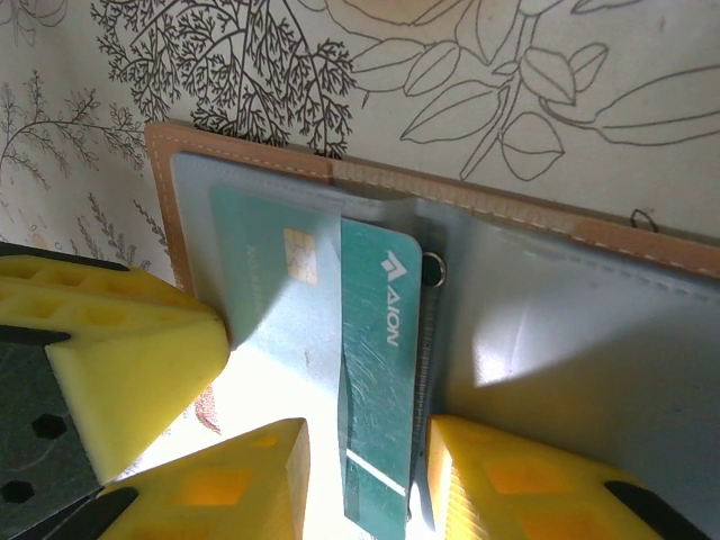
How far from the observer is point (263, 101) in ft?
0.297

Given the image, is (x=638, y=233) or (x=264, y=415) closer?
(x=638, y=233)

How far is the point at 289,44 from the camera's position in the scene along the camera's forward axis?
81 mm

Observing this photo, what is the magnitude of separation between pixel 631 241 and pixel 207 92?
90 millimetres

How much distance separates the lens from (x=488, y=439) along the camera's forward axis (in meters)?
0.078

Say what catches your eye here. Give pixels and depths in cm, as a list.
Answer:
- white logo [393,267]: 7.6 cm
- chip [270,270]: 10.1 cm

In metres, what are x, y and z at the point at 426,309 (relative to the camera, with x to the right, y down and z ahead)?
(0.012, 0.008, 0.083)

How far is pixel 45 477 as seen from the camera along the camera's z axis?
0.301 ft

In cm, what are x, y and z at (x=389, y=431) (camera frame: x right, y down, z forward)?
(0.6, 3.5, 9.4)

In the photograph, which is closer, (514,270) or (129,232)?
(514,270)

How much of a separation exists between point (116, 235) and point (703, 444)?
0.548 feet

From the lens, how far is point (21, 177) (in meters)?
0.180

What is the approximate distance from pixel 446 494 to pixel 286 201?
0.063 metres

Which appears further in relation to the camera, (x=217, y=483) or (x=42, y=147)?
(x=42, y=147)

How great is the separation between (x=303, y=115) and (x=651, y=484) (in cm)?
9.0

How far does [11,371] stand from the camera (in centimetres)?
8.3

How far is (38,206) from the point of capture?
18.3 cm

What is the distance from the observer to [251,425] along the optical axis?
138 millimetres
